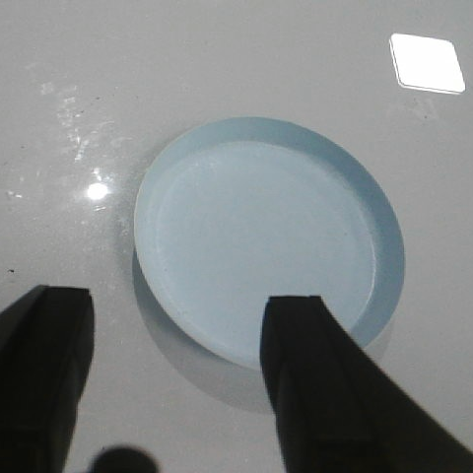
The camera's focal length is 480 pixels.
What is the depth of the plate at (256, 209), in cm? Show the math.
Real span ≈ 18.4 cm
Edge pixels: (140, 265), (394, 211)
Span in the image = √((394 - 140)² + (265 - 211)²) = 260 px
Depth = focal length · real span / span in the image = 480 · 18.4 / 260 = 34.0 cm
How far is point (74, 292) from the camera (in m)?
0.113
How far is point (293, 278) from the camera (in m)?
0.328
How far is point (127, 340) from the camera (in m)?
0.293
